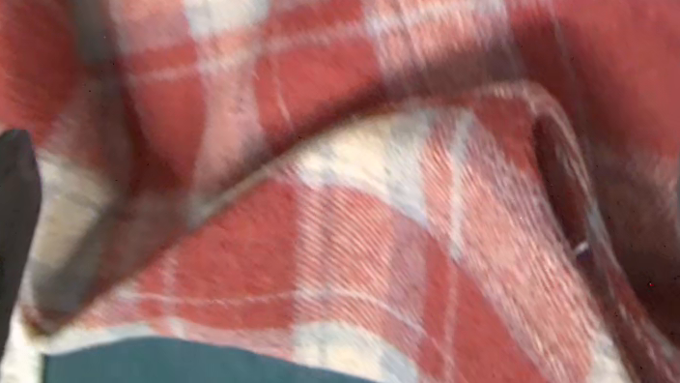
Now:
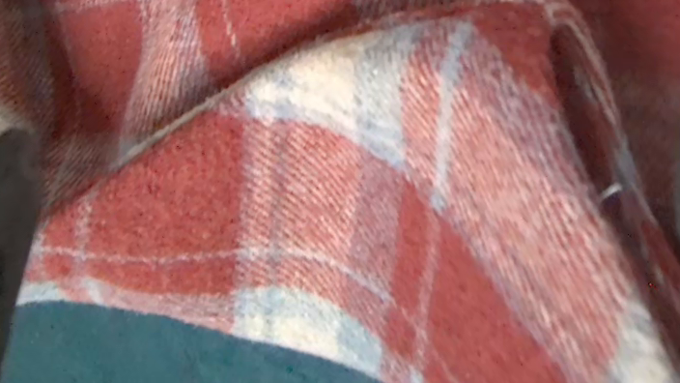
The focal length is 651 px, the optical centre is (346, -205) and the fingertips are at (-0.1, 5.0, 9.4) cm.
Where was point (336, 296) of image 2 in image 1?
[378, 328]
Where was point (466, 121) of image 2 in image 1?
[471, 191]
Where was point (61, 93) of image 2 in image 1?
[136, 154]
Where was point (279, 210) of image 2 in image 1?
[328, 258]
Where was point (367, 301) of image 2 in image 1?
[403, 332]
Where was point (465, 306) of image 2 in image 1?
[480, 336]
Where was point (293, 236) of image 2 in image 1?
[340, 279]
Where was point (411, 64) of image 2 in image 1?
[427, 143]
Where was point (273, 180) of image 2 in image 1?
[322, 234]
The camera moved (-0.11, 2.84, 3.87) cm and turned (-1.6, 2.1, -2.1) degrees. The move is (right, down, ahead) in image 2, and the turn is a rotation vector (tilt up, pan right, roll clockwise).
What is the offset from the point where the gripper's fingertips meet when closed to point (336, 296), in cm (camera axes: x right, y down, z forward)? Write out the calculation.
In image 1: (378, 328)
Lens distortion: small
Without the rotation = (378, 328) rotated by (1.6, -2.1, 2.1) degrees = (335, 298)
Shift in y = 298 - 296 = 2 px, too small to triangulate
Estimated depth ~ 16.1 cm
Right of the camera ~ -0.3 cm
Down from the camera ~ 11.6 cm
From the fingertips = (right, down, depth) - fingertips = (-0.3, 11.6, 16.1) - (-0.1, 5.0, 9.4) = (-0.2, 6.6, 6.7) cm
Between the fingers? no
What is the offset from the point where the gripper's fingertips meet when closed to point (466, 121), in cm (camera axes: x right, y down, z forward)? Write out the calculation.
In image 1: (471, 191)
Lens distortion: small, but non-square pixels can throw off triangulation
Estimated depth ~ 13.2 cm
Right of the camera ~ 2.4 cm
Down from the camera ~ 6.2 cm
From the fingertips = (right, down, depth) - fingertips = (2.4, 6.2, 13.2) - (-0.1, 5.0, 9.4) = (2.5, 1.2, 3.8) cm
Between the fingers? no
